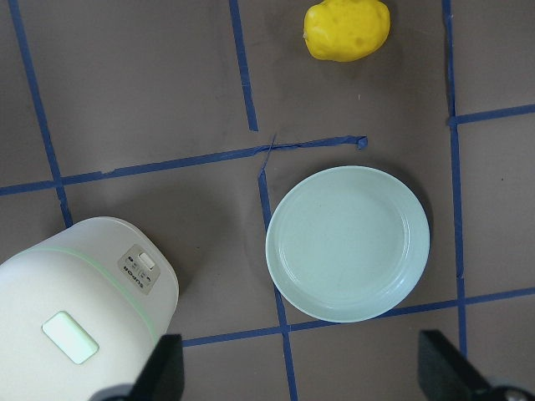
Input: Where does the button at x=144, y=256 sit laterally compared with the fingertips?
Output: 15 centimetres to the left
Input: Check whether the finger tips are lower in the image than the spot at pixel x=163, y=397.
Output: no
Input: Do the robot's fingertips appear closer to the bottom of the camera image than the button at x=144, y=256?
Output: yes
